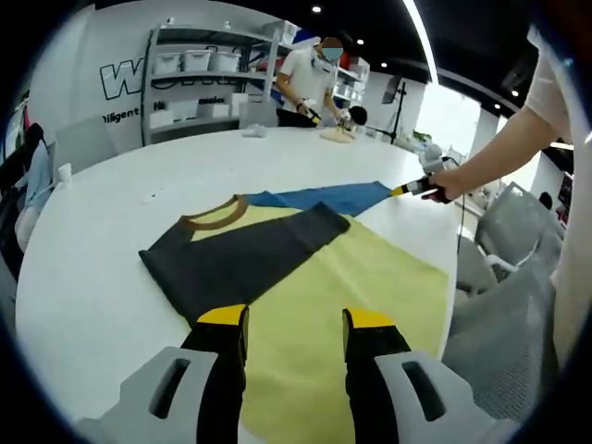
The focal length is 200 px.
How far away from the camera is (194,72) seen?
4.308 feet

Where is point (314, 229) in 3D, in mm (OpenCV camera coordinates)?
(24, 14, 333)

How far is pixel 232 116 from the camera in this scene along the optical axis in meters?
2.03

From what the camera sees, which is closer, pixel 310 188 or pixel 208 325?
pixel 208 325

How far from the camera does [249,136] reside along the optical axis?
2.981ft

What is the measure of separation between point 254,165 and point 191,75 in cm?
174.1

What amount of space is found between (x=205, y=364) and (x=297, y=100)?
58.01 inches

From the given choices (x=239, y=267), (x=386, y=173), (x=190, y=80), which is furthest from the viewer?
(x=190, y=80)

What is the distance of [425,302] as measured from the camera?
230 millimetres

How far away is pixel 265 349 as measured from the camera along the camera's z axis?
162mm

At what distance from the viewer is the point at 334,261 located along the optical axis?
28.1 centimetres

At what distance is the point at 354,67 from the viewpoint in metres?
3.57

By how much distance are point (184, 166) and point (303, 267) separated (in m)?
0.49

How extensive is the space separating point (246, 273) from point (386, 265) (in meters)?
0.21

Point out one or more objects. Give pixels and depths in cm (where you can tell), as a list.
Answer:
- yellow template (370, 277): 26.3 cm
- person (310, 79): 119.9 cm
- white round table (111, 277)
- brown collar (215, 215): 32.4 cm

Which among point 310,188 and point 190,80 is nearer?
point 310,188

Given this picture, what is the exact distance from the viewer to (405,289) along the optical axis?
0.25 metres

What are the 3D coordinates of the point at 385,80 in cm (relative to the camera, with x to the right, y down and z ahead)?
(242.9, -400.1, 413.7)
